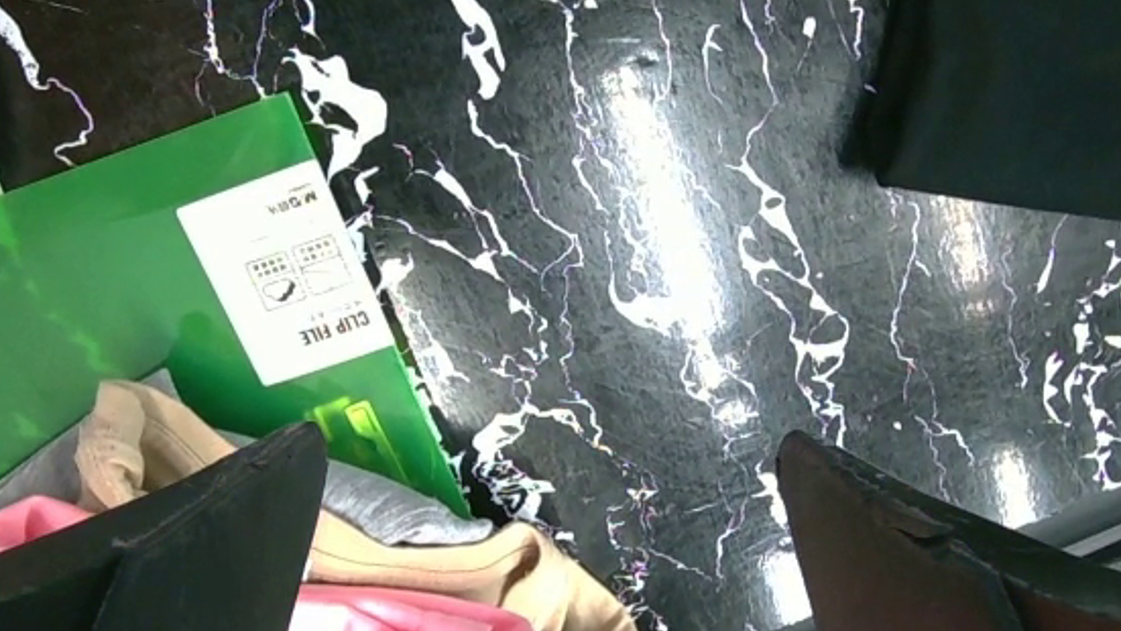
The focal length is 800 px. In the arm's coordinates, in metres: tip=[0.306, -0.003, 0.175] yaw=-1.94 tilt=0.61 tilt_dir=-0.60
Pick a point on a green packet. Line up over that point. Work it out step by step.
Green packet: at (196, 255)
Where the gripper would land: (488, 286)
Gap right in the picture ≈ -0.103 m
Gap up in the picture ≈ 0.015 m
Picture right, in the arm's axes = (cos(yaw), sin(yaw)) = (cos(-1.94), sin(-1.94)) = (-0.361, -0.933)
Picture up, in the arm's axes = (-sin(yaw), cos(yaw)) = (0.933, -0.361)
Move = gap right × picture right + gap up × picture up = -0.103 × (-0.361, -0.933) + 0.015 × (0.933, -0.361) = (0.051, 0.091) m
Goal = tip + move = (0.306, -0.003) + (0.051, 0.091) = (0.357, 0.088) m
Distance to move = √(0.051² + 0.091²) = 0.104 m
Already lined up (within 0.02 m)? 0.104 ≥ 0.02, so no
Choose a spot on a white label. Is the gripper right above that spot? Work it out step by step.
White label: at (271, 245)
Where the gripper would land: (488, 286)
Gap right in the picture ≈ -0.077 m
Gap up in the picture ≈ 0.019 m
Picture right, in the arm's axes = (cos(yaw), sin(yaw)) = (cos(-1.94), sin(-1.94)) = (-0.361, -0.933)
Picture up, in the arm's axes = (-sin(yaw), cos(yaw)) = (0.933, -0.361)
Move = gap right × picture right + gap up × picture up = -0.077 × (-0.361, -0.933) + 0.019 × (0.933, -0.361) = (0.046, 0.065) m
Goal = tip + move = (0.306, -0.003) + (0.046, 0.065) = (0.352, 0.062) m
Distance to move = √(0.046² + 0.065²) = 0.080 m
Lined up (within 0.02 m)? 0.080 ≥ 0.02, so no
